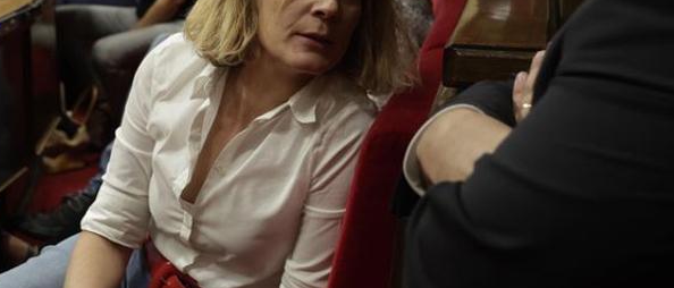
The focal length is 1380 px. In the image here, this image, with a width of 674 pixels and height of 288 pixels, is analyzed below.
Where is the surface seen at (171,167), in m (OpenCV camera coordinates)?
(-0.15, 0.02, 1.26)

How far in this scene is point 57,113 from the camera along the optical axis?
3014 mm

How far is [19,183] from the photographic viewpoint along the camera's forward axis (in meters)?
2.64

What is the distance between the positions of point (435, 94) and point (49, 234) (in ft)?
4.27

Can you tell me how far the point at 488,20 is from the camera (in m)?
1.20

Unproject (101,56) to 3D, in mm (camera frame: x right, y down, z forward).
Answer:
(-540, -202, 3166)

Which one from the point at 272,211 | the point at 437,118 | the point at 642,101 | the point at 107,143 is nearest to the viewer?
the point at 642,101

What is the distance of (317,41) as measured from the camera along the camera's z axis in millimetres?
1230

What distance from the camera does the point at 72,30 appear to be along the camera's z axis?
3516 millimetres

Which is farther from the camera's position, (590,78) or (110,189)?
(110,189)

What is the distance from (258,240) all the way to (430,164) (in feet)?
1.60

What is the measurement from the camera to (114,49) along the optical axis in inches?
124

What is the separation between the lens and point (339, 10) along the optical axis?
1.23m

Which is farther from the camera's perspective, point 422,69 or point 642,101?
point 422,69

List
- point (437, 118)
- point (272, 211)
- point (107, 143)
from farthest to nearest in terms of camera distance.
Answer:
point (107, 143) > point (272, 211) > point (437, 118)

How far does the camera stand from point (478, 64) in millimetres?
1054

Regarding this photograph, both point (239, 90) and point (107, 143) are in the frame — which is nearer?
point (239, 90)

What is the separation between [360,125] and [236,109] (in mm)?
127

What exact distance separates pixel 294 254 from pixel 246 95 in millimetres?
166

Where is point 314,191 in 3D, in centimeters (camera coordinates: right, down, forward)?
(-2, 4, 121)

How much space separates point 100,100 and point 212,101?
6.79ft

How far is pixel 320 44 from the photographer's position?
4.03ft

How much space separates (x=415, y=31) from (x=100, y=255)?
26.1 inches
